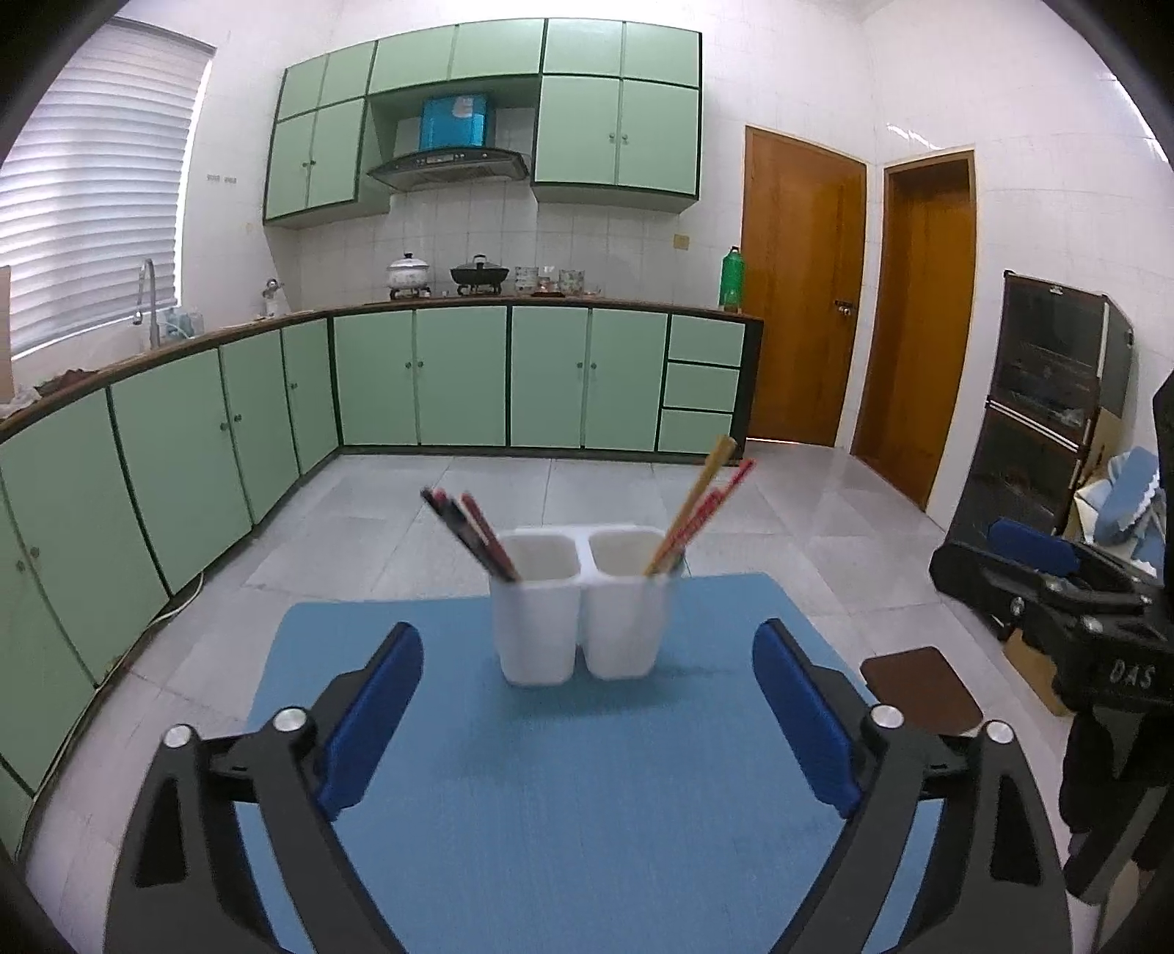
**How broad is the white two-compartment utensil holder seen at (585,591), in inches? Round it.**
~5 inches.

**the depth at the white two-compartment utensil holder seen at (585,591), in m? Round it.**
~0.33 meters.

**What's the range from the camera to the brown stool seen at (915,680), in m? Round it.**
~0.67 meters.

